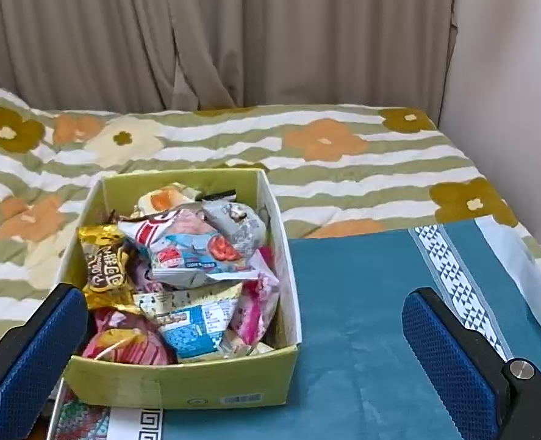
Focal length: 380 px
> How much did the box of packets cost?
The photo doesn't show what it cost, so I can't tell.
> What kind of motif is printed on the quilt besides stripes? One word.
Flowers
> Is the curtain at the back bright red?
No, it's grey-brown.
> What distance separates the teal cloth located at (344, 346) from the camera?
46.9 centimeters
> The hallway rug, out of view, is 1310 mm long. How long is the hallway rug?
The hallway rug is 1310 mm long.
